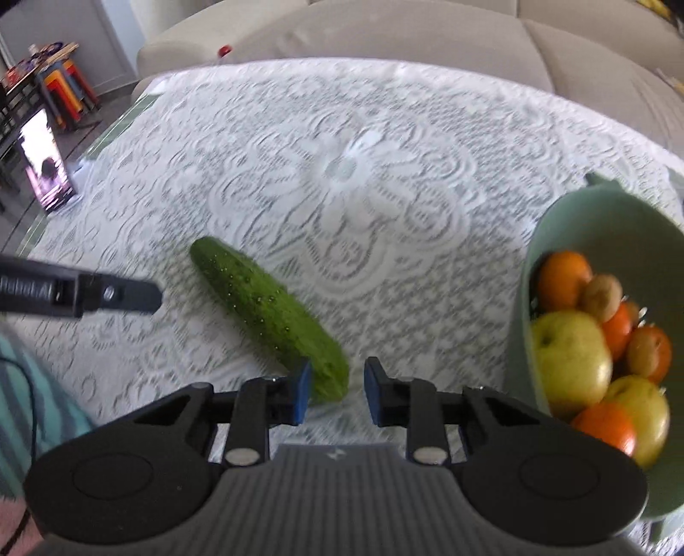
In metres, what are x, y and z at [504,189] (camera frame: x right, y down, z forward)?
(0.153, -0.090, 0.255)

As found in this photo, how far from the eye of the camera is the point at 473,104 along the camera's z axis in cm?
32.8

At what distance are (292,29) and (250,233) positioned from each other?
24.56 inches

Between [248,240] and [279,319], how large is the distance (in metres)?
0.122

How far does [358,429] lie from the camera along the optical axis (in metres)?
0.180

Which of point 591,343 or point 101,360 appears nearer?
point 591,343

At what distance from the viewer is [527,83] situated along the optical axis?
1.281 feet

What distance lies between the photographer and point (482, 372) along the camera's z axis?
18.6 cm

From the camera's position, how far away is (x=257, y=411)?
0.249 feet

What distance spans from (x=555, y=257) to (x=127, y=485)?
21.8 centimetres

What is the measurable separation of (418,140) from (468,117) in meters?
0.085

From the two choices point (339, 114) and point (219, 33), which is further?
point (219, 33)

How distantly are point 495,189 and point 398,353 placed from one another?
0.176 metres

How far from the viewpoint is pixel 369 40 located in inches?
18.63

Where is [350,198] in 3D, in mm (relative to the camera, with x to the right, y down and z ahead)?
(12, -77, 268)

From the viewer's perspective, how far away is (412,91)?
1.156ft

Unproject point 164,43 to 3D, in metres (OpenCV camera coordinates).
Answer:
(-0.458, -0.650, 0.572)

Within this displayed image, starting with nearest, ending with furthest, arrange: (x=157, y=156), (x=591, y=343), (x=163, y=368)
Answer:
(x=591, y=343)
(x=163, y=368)
(x=157, y=156)

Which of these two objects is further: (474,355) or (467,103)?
(467,103)

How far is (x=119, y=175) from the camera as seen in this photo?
1.173ft

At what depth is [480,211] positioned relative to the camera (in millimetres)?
246

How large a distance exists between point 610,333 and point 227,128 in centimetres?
44.3

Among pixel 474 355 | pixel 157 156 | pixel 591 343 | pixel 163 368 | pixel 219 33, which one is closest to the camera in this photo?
pixel 591 343
